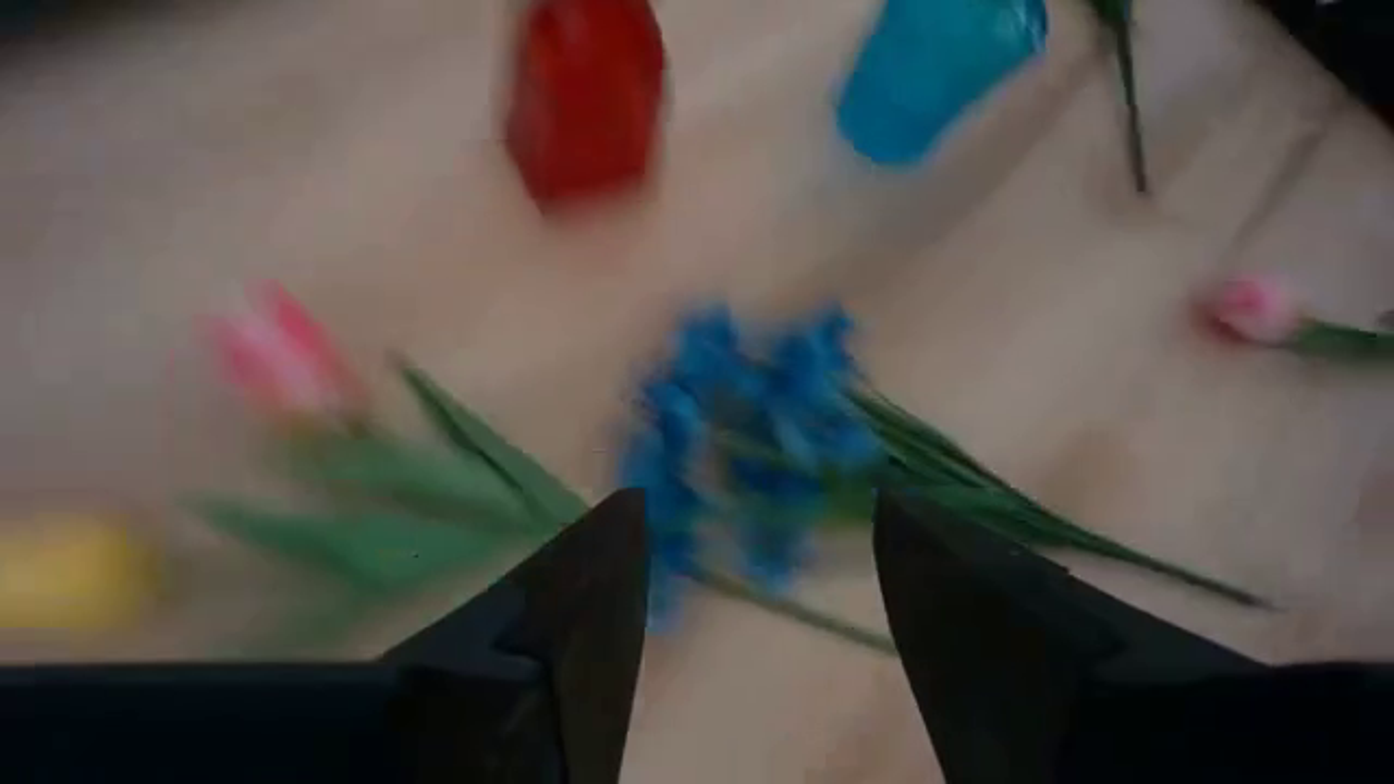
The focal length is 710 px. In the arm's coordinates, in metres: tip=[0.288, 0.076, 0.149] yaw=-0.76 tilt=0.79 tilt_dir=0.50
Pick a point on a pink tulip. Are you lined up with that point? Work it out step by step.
Pink tulip: pixel (273, 351)
Spot straight below the gripper: (602, 615)
Gap right in the picture ≈ -0.117 m
Gap up in the picture ≈ 0.078 m
Picture right, in the arm's axes = (cos(yaw), sin(yaw)) = (cos(-0.76), sin(-0.76)) = (0.725, -0.689)
Picture up, in the arm's axes = (-sin(yaw), cos(yaw)) = (0.689, 0.725)
Move = gap right × picture right + gap up × picture up = -0.117 × (0.725, -0.689) + 0.078 × (0.689, 0.725) = (-0.031, 0.137) m
Target = tip + move = (0.288, 0.076) + (-0.031, 0.137) = (0.257, 0.213) m
Length of the move = √((-0.031)² + 0.137²) = 0.140 m
Lined up (within 0.02 m)? 0.140 ≥ 0.02, so no
